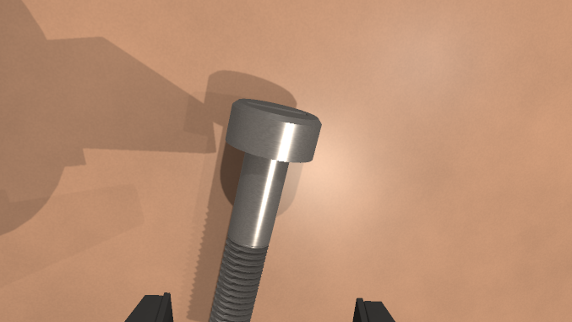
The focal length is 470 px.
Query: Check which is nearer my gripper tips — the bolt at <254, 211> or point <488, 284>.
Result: bolt at <254, 211>
